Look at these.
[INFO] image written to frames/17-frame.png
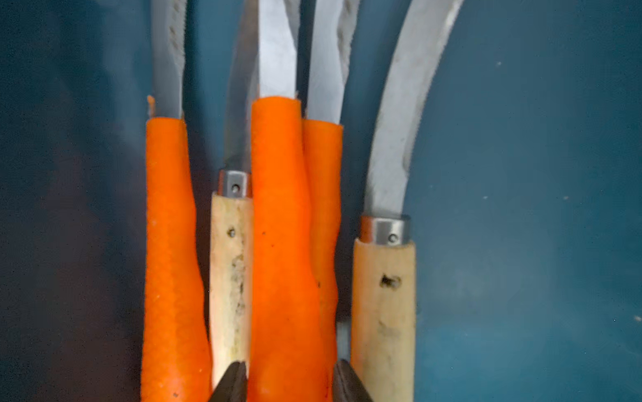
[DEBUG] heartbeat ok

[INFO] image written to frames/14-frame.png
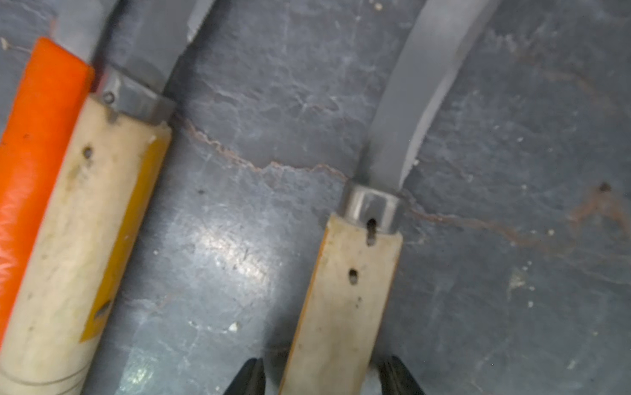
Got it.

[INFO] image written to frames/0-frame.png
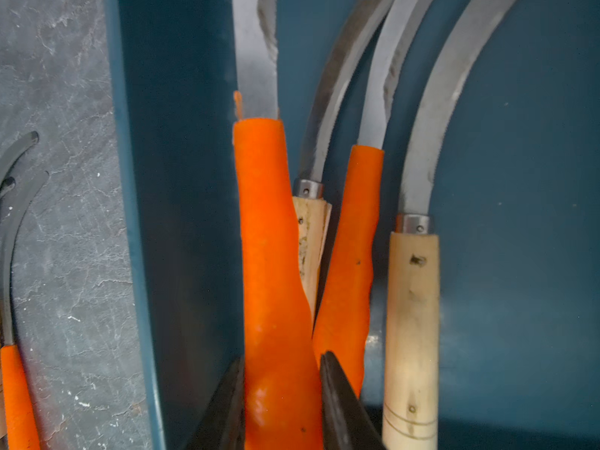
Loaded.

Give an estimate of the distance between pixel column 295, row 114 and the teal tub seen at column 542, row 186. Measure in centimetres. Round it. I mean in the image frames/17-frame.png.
9 cm
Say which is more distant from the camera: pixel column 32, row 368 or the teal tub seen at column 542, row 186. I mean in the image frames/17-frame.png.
the teal tub seen at column 542, row 186
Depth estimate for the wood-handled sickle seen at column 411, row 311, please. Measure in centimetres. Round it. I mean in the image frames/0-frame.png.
11 cm
